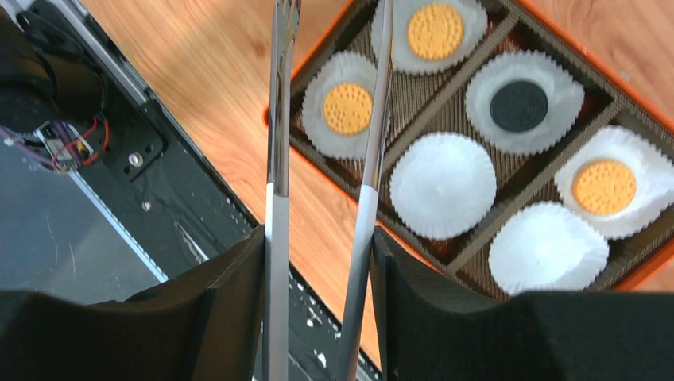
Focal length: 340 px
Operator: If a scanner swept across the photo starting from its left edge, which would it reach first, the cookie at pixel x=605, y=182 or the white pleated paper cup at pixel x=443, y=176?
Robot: The white pleated paper cup
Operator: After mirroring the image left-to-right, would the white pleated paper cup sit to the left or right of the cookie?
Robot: Right
